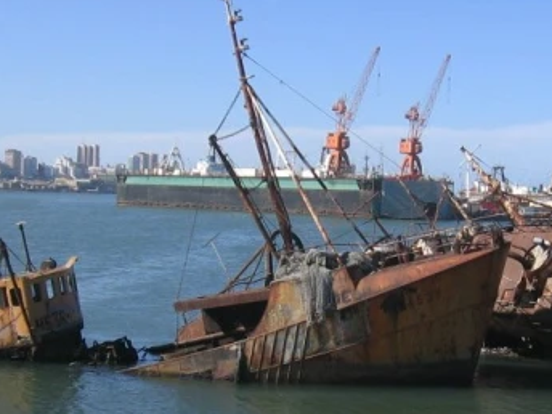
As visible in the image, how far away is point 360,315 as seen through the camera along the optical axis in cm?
2429

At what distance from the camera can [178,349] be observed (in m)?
28.1

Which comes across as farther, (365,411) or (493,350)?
(493,350)

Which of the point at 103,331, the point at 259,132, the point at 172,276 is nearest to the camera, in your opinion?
the point at 259,132

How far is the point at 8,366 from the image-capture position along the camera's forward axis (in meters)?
28.7

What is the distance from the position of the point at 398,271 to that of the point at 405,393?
298cm

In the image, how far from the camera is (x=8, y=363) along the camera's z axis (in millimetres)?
29013

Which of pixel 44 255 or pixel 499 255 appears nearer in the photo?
pixel 499 255

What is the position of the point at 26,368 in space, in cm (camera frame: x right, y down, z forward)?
(-673, 441, 2842)

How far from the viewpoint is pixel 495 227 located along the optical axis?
2567 cm

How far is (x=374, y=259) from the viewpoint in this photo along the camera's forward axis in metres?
25.4

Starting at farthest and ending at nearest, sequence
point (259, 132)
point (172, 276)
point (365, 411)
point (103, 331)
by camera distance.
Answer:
1. point (172, 276)
2. point (103, 331)
3. point (259, 132)
4. point (365, 411)

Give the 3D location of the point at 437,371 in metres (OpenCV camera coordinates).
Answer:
(3.99, 4.08, 24.82)

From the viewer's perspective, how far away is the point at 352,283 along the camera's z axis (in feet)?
79.8

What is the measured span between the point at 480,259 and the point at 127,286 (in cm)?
2858

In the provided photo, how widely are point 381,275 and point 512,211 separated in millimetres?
8478

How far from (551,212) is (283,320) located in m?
13.0

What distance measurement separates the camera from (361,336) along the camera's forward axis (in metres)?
24.3

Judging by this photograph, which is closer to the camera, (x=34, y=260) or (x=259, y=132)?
(x=259, y=132)

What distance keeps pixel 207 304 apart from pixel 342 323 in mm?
3936

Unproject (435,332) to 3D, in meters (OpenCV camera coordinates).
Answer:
(3.89, 3.08, 24.50)

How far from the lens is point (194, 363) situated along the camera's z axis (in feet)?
86.3

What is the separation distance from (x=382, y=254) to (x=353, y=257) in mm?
1207
